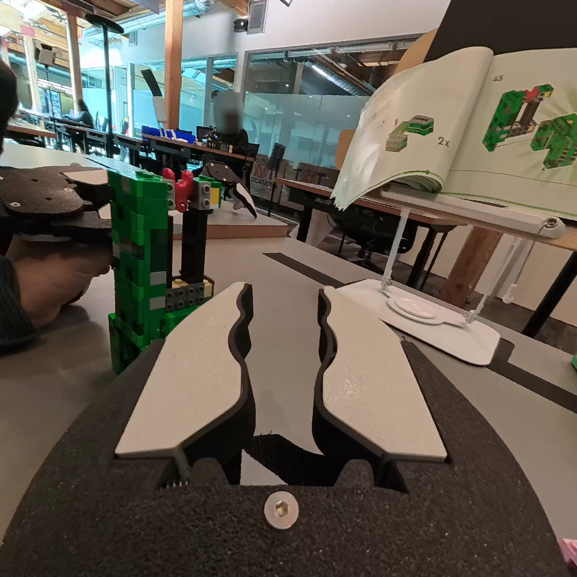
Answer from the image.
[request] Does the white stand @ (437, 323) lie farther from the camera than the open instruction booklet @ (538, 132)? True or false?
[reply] True
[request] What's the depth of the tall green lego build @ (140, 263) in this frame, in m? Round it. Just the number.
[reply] 0.16
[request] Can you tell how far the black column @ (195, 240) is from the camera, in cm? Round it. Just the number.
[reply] 19
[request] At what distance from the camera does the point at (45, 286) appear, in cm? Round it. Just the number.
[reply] 22
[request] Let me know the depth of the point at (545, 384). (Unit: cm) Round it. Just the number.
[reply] 34
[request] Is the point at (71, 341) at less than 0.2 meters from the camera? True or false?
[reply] False
